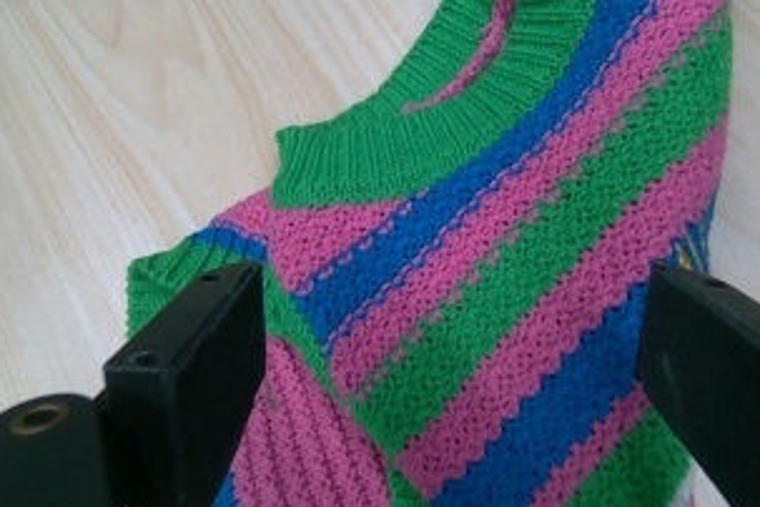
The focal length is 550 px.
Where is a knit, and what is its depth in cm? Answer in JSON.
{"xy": [475, 209], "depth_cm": 13.6}
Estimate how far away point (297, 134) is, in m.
0.153
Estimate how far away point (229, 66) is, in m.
0.185
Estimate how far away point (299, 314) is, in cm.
13.3
